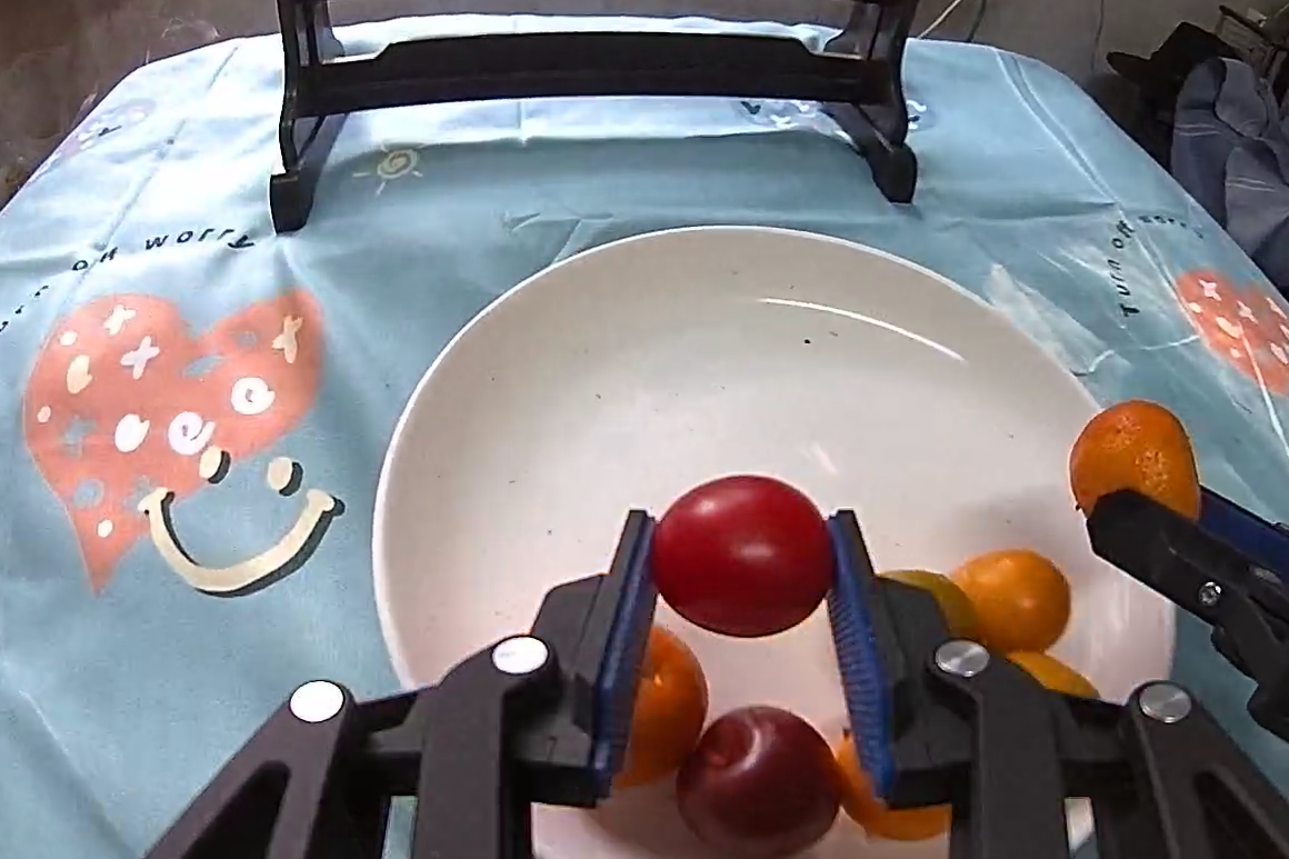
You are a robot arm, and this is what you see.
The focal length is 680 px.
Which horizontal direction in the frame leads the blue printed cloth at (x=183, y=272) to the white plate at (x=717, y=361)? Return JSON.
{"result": "right"}

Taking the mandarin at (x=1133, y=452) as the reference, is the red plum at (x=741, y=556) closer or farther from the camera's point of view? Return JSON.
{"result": "closer"}

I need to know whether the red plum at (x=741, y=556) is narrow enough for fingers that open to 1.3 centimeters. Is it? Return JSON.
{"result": false}

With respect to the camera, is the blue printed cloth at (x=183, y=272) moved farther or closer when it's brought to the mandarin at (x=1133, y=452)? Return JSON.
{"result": "closer"}

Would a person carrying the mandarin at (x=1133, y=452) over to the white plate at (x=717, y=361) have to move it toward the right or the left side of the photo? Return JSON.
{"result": "left"}

